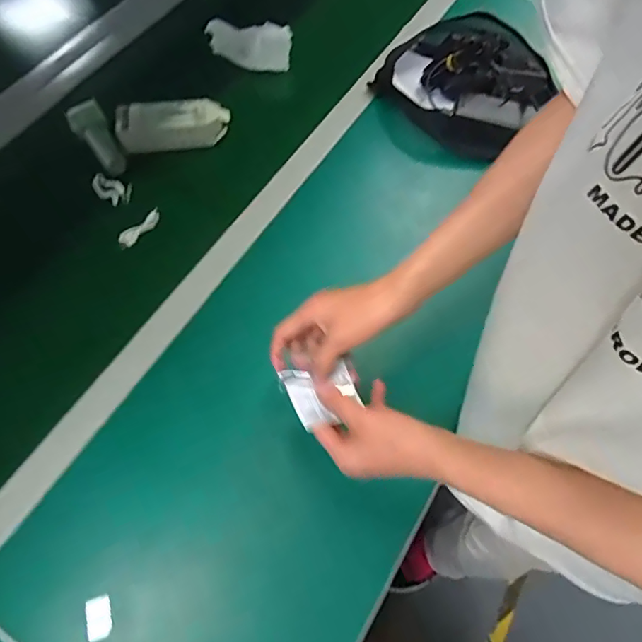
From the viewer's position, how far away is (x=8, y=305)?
0.66 m

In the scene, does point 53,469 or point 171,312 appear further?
point 171,312

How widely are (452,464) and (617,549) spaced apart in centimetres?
11.4

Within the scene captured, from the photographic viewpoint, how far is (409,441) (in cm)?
39.8

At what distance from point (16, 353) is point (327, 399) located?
0.48 metres

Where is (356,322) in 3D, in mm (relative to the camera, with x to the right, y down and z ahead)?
(31, 2, 436)

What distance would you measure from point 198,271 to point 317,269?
0.15 metres

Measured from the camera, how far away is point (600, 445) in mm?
304

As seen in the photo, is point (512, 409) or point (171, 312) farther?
point (171, 312)

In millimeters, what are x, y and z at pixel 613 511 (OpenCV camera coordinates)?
(184, 120, 312)

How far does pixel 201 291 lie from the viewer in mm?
634

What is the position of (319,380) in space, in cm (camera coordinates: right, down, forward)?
(-0.2, 5.4, 44.8)

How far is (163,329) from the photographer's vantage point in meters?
0.61

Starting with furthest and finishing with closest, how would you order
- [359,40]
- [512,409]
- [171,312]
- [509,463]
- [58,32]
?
[58,32] → [359,40] → [171,312] → [512,409] → [509,463]

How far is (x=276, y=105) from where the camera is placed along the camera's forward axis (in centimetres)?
116.5

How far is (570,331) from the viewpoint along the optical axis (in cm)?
36.7

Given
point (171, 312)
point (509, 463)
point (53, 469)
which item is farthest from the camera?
point (171, 312)

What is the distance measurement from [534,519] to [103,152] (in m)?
0.67

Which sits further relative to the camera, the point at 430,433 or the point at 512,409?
the point at 512,409

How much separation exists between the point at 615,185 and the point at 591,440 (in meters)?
0.15

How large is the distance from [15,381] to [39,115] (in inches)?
16.61

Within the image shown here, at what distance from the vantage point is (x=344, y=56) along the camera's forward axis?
3.847ft

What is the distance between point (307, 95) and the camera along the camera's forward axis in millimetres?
1184
